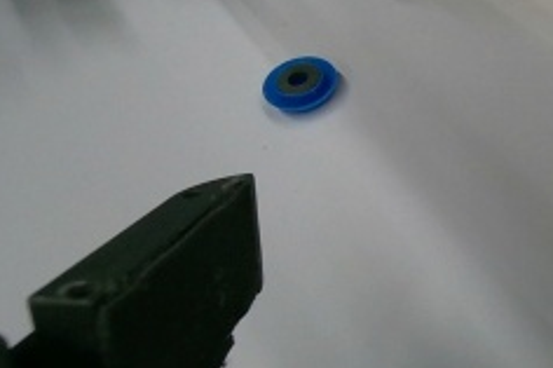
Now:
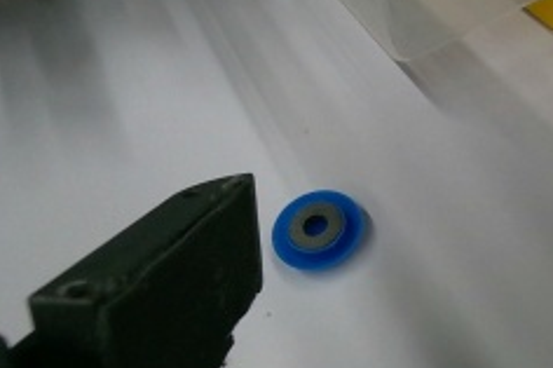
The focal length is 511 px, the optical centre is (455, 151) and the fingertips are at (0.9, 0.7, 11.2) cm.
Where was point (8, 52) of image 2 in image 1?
out of view
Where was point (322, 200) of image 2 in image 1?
[302, 62]
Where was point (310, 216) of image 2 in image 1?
[293, 73]
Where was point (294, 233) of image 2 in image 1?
[280, 83]
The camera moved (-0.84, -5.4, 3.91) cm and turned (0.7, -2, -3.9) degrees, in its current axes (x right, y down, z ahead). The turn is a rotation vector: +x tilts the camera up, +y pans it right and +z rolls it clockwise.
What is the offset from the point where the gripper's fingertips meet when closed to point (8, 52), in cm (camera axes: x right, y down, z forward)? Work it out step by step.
In image 1: out of view, so can't triangulate
Estimated depth ≈ 24.3 cm
Right of the camera ≈ -21.5 cm
Down from the camera ≈ -4.8 cm
Offset = (right, down, depth) − fingertips = (-21.5, -4.8, 24.3) − (0.9, 0.7, 11.2) = (-22.4, -5.5, 13.1) cm
Is that point where the fingertips would close? no
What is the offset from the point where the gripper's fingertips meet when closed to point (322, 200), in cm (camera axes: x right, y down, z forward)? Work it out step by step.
In image 1: (302, 62)
Lens distortion: small
Without the rotation = (302, 62) rotated by (-0.7, 2, 3.9) degrees = (328, 60)
Disparity in y = 60 − 200 = -140 px
Pixels from centre = 60 − 151 = -91 px
Depth = (focal length × move down − pixels from centre × move ahead) ÷ disparity = (511 × (-5.4) − (-91) × 3.91) ÷ (-140) = (-2759.4 − (-355.81)) ÷ (-140) = -2403.59 ÷ (-140) = 17.2 cm
Right of the camera = (x − centre x) × depth ÷ focal length = (322 − 455) × 17.2 ÷ 511 = -4.5 cm
Down from the camera = (y − centre y) × depth ÷ focal length = (200 − 151) × 17.2 ÷ 511 = 1.6 cm
Offset = (right, down, depth) − fingertips = (-4.5, 1.6, 17.2) − (0.9, 0.7, 11.2) = (-5.4, 0.9, 6.0) cm
Is that point where the fingertips would close? no
